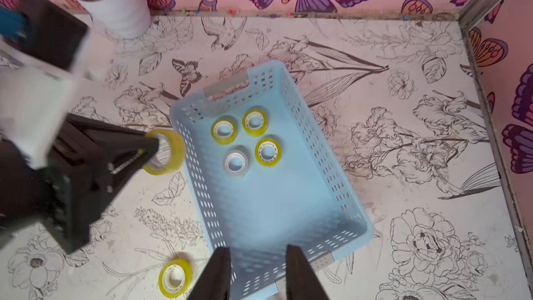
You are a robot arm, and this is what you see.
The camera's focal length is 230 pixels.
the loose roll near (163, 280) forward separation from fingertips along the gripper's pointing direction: 6.2 inches
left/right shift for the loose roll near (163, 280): left 5.8 inches
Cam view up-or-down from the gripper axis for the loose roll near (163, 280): down
